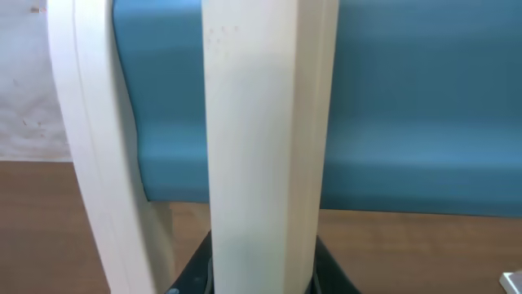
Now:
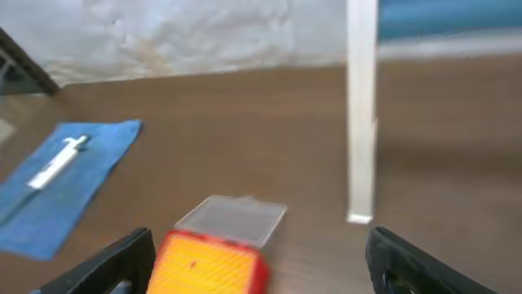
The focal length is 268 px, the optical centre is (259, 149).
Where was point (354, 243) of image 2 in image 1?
out of view
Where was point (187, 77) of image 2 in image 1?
[19, 172]
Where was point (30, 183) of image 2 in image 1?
out of view
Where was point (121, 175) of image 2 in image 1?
out of view
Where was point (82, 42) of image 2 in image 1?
out of view
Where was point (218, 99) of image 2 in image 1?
[46, 210]
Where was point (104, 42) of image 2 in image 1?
out of view
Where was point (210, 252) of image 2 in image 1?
out of view
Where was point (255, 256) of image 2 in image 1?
out of view
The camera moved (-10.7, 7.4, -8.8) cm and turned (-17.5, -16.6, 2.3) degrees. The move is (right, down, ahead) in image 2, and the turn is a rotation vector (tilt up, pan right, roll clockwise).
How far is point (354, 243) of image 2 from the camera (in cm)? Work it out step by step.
Same point in image 1: out of view, so can't triangulate
Depth by eye ≈ 31.5 cm
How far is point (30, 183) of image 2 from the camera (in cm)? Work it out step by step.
Same point in image 1: out of view, so can't triangulate
Depth by eye ≈ 58.1 cm
